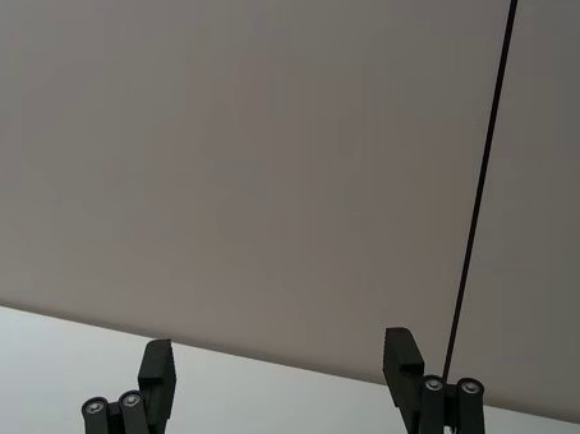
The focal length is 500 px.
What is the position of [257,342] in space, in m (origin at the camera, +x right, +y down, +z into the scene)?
(-0.031, 0.119, 0.472)

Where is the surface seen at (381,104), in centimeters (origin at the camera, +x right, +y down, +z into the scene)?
(6.5, -8.1, 36.6)

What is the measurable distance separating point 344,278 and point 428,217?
0.287 feet

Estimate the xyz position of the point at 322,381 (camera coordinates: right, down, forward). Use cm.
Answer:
(2.9, 14.6, 44.7)

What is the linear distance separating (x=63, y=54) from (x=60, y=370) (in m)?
0.276

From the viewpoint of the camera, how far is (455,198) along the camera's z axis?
1.240ft

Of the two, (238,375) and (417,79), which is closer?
(417,79)

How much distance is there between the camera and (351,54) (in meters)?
0.358

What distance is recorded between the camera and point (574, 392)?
413 mm

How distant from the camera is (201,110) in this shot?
1.317 feet

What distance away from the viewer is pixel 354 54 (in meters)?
0.358

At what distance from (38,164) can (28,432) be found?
0.773ft

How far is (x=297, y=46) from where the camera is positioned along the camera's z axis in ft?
1.198

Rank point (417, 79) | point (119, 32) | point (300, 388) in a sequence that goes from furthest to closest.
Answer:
point (300, 388) > point (119, 32) > point (417, 79)

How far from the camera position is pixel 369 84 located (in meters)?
0.363

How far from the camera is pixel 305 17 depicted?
0.356 m

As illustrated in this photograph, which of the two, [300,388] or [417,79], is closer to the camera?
[417,79]

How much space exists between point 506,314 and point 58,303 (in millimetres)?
428

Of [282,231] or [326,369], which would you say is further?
[326,369]

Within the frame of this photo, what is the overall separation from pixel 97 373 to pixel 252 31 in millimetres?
319

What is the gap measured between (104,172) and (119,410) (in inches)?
13.62

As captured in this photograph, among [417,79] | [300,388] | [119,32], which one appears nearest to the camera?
[417,79]

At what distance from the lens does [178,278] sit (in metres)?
0.469
